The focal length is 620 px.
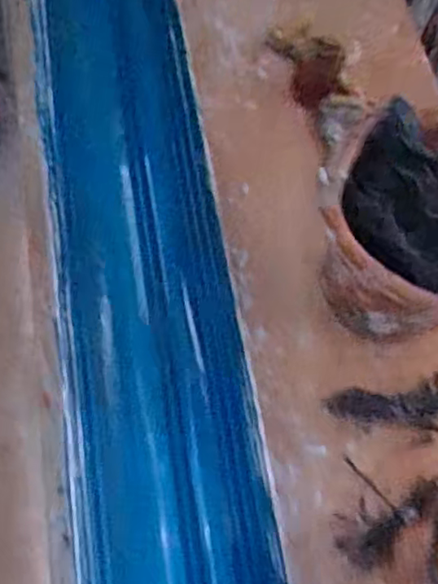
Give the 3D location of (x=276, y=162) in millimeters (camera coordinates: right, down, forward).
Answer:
(78, -176, 998)

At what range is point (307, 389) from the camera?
0.729 m

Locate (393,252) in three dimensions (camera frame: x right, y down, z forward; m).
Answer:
(0.180, -0.032, 0.709)

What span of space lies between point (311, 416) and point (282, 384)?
0.164ft

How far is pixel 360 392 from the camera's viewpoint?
73.1 cm

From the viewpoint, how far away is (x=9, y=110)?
1826 millimetres

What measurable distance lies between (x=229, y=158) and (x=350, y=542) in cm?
62.4

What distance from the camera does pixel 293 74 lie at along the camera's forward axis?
968 mm

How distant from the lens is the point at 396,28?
116.1 centimetres

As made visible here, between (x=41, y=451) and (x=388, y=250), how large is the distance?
3.498 feet

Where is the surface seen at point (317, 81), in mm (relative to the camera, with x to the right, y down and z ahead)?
(126, -271, 958)

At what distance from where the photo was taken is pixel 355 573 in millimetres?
617

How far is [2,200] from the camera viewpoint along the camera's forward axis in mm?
1731

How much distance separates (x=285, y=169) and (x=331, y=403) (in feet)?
1.321

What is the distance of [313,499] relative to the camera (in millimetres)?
657

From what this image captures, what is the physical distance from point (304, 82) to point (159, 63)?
0.203m

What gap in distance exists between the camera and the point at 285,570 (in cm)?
55.3
